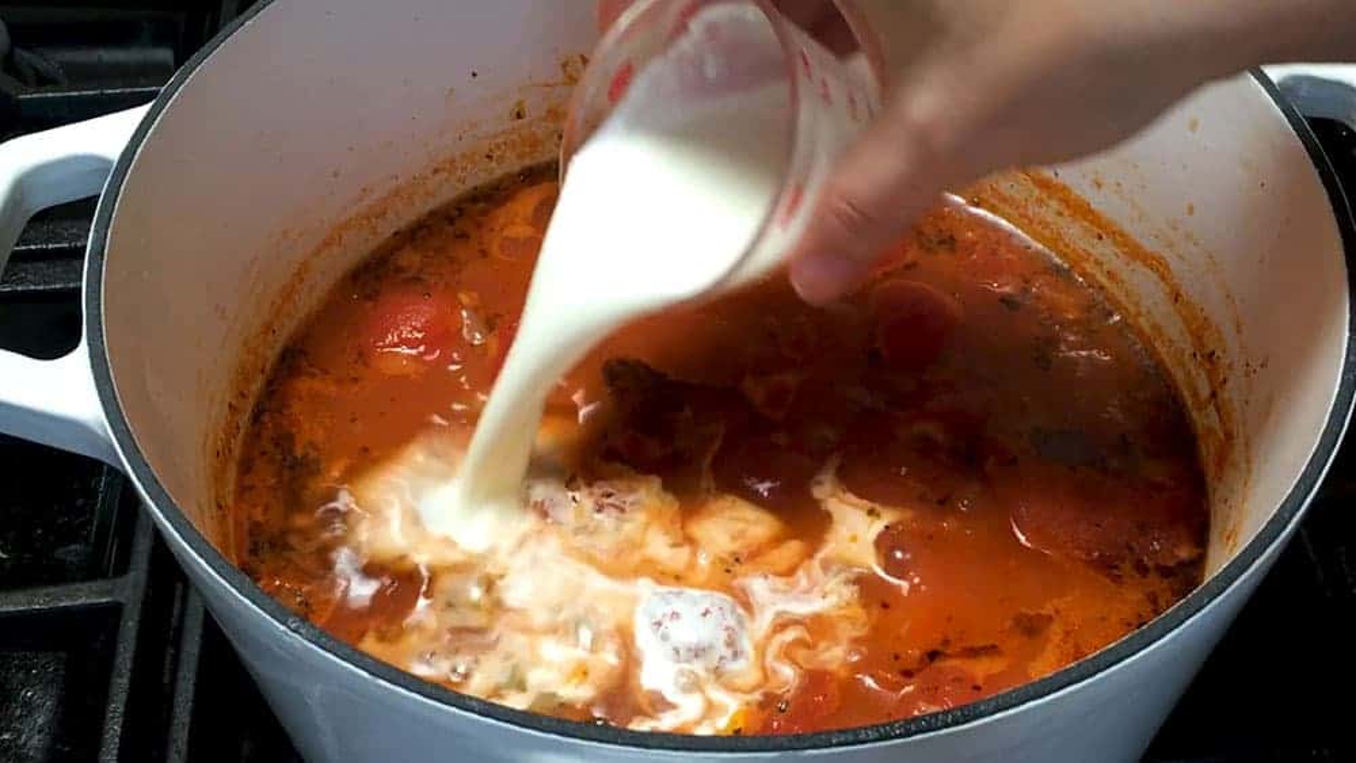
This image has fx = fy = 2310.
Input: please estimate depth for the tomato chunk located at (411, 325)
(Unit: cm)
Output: The camera is 62.4cm from the tomato chunk located at (411, 325).
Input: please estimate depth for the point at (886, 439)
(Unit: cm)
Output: The camera is 58.9cm from the point at (886, 439).
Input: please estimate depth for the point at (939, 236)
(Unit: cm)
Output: The camera is 65.6cm from the point at (939, 236).
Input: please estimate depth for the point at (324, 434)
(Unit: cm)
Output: The camera is 59.7cm from the point at (324, 434).
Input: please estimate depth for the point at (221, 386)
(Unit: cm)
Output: The camera is 59.2cm from the point at (221, 386).
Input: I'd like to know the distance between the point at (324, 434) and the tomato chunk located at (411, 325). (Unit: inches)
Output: Around 1.7in.
